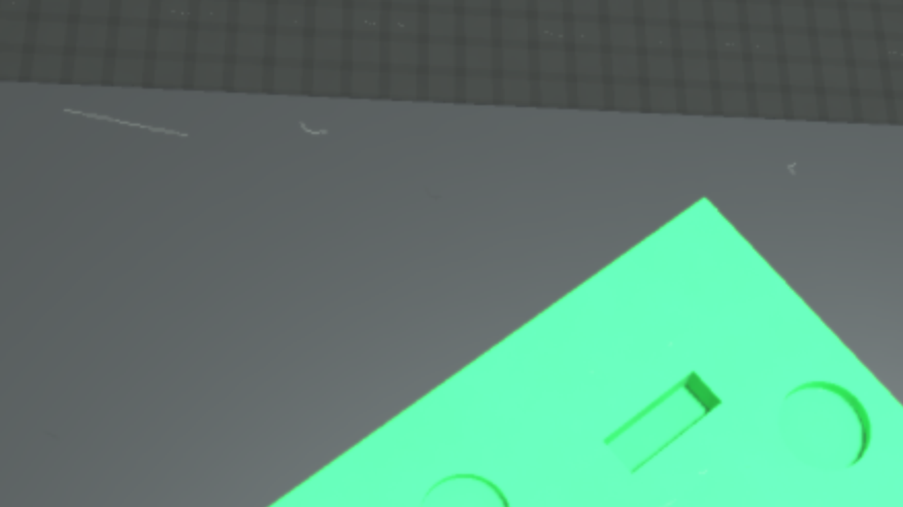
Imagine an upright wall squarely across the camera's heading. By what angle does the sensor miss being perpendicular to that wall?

about 28°

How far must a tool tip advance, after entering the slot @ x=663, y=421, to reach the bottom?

about 1cm

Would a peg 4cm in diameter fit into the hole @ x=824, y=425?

no

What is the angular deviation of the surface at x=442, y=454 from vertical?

about 90°

